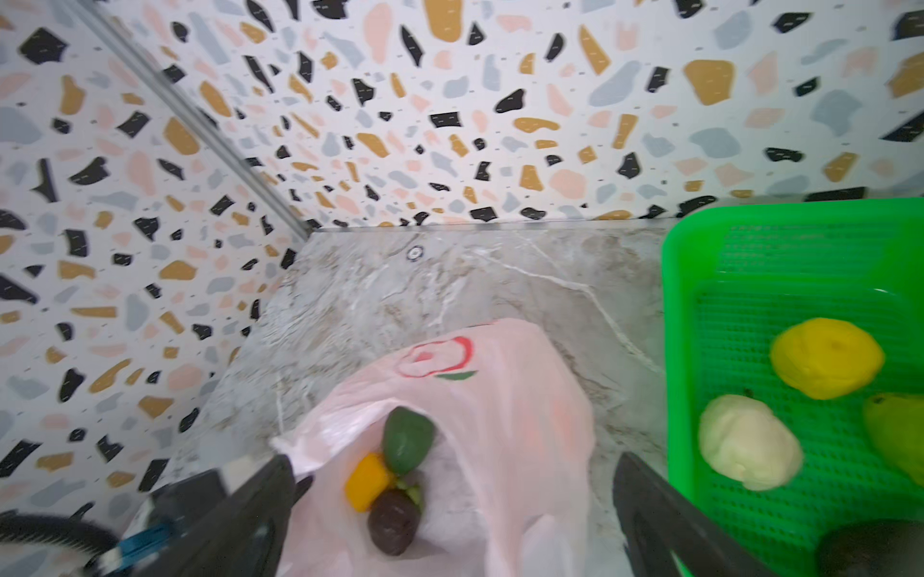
Operator: If I want a cropped picture showing the cream-white fruit at (747, 442) without the blackish-brown fruit at (395, 522), should I cut from the left or right side?
Robot: left
Operator: Suppose one were moved onto the camera's line of sight to the other, both keeping their distances. Which of the cream-white fruit at (747, 442) or the dark green fruit at (407, 440) would do the blocking?
Robot: the cream-white fruit
Operator: To drop the cream-white fruit at (747, 442) out of the shot soonest, which way should the camera pan, left or right?
Robot: left
Operator: Would pushing the blackish-brown fruit at (395, 522) toward the yellow fruit at (825, 357) send it rightward in this image?
Robot: yes
Operator: Suppose you list the objects from nearest to farthest relative to the camera. Is the dark green fruit at (407, 440) listed later than the cream-white fruit at (747, 442)?
Robot: yes
